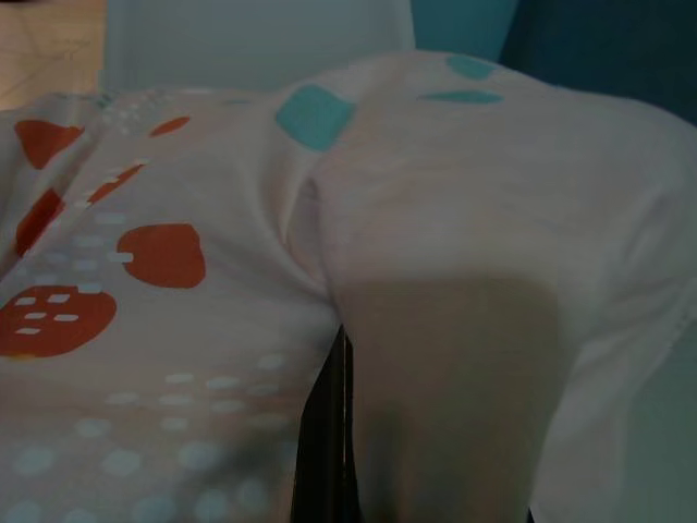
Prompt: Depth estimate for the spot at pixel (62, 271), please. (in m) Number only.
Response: 0.116

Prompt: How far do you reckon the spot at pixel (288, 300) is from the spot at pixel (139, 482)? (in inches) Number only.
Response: 1.8

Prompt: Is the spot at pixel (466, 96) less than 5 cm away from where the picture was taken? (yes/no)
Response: no

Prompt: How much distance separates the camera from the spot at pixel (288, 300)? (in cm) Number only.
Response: 10.5

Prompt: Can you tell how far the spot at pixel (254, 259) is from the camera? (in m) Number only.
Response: 0.107

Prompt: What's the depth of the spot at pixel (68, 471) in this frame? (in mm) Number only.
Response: 78

